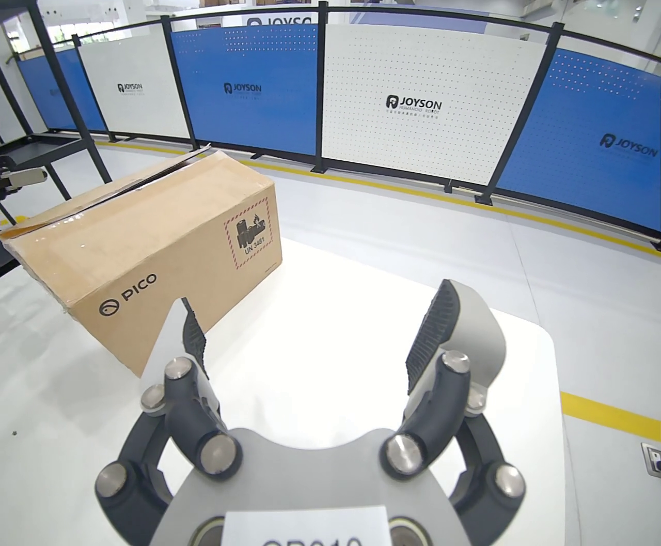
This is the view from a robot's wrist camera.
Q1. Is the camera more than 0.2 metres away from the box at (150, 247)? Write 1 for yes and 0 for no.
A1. 1

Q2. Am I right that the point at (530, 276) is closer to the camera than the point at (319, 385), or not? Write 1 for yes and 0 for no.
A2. 0

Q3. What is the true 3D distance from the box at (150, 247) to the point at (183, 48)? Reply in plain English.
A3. I'd say 2.76 metres.

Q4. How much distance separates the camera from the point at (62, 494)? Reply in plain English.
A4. It's 0.23 metres away.

